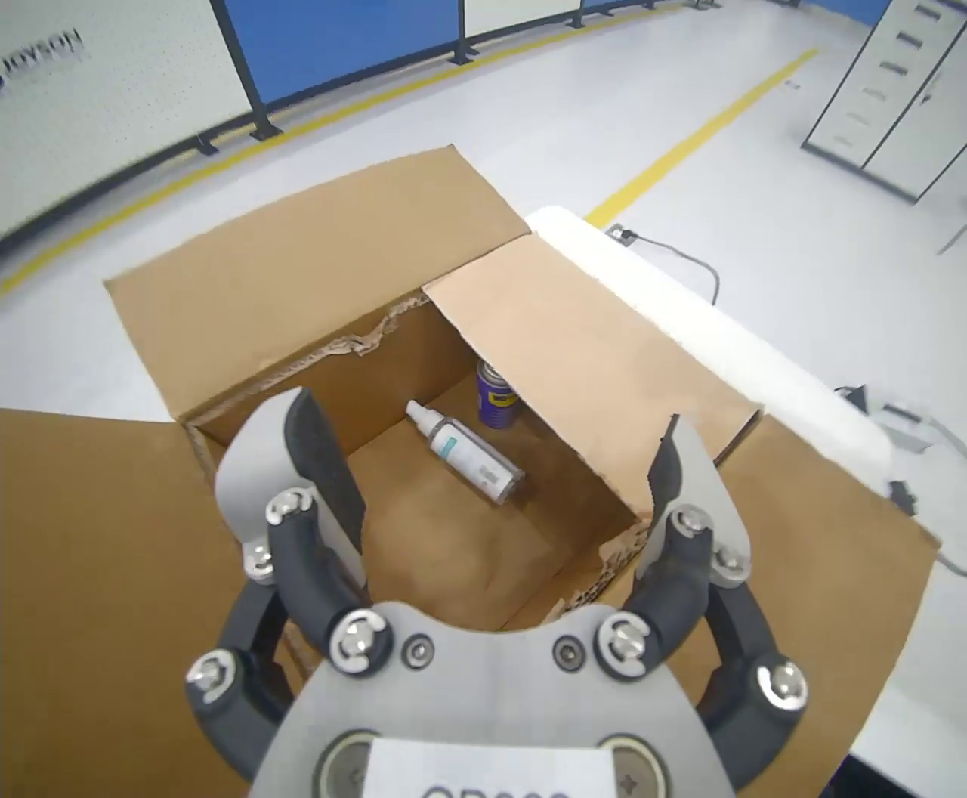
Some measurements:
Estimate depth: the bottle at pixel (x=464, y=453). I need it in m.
Roughly 0.339 meters from the viewpoint.
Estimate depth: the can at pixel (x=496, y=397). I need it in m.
Roughly 0.325 meters from the viewpoint.
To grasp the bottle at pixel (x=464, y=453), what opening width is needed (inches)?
Close to 1.6 inches.
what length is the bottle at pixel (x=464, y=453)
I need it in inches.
Somewhere around 5.4 inches.
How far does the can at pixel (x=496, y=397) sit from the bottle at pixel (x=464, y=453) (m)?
Best guess: 0.062 meters.
